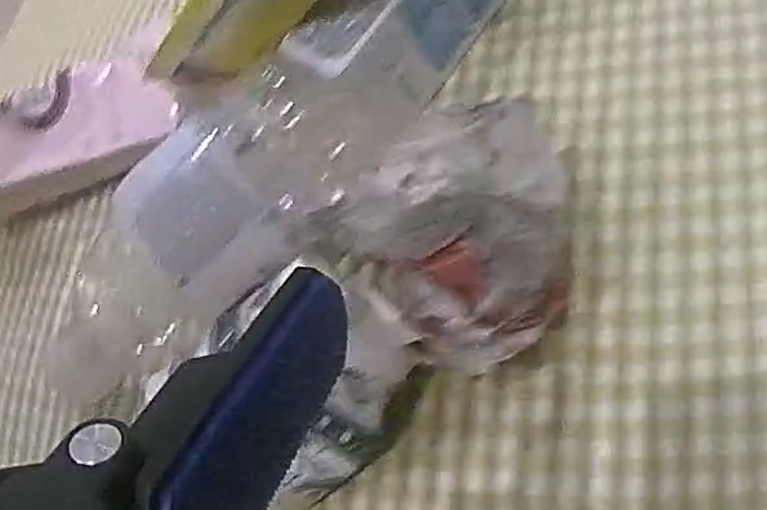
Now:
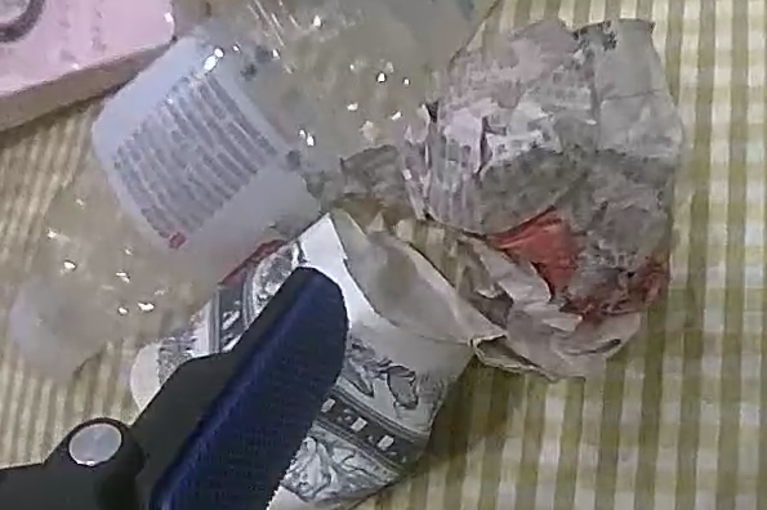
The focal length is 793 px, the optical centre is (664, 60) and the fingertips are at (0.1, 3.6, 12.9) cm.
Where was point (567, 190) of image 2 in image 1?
[468, 226]
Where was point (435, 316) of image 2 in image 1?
[382, 334]
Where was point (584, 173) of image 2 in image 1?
[481, 212]
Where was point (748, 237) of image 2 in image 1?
[635, 267]
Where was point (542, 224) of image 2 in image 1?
[450, 253]
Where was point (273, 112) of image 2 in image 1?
[260, 180]
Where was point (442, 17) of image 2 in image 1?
[389, 102]
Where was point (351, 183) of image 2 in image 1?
[317, 233]
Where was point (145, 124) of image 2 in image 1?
[155, 192]
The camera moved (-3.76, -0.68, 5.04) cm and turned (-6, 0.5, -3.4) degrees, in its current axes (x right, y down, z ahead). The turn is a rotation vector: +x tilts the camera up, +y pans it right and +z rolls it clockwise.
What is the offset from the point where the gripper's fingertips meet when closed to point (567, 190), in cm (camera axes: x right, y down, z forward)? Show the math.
Same point in image 1: (468, 226)
Lens distortion: too large to triangulate
Depth ≈ 16.7 cm
Right of the camera = (x - centre x) * depth / focal length = (567 - 664) * 16.7 / 793 = -2.0 cm
Down from the camera = (y - centre y) * depth / focal length = (190 - 60) * 16.7 / 793 = 2.7 cm
From the fingertips = (right, down, depth) - fingertips = (-2.0, 2.7, 16.7) - (0.1, 3.6, 12.9) = (-2.1, -0.9, 3.8) cm
Would closing now pinch that exact spot? no
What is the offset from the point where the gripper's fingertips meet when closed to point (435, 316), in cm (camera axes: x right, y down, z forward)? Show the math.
Same point in image 1: (382, 334)
Lens distortion: too large to triangulate
Depth ≈ 17.1 cm
Right of the camera ≈ -5.3 cm
Down from the camera ≈ 5.9 cm
From the fingertips = (right, down, depth) - fingertips = (-5.3, 5.9, 17.1) - (0.1, 3.6, 12.9) = (-5.4, 2.3, 4.2) cm
Would closing now pinch that exact spot? no
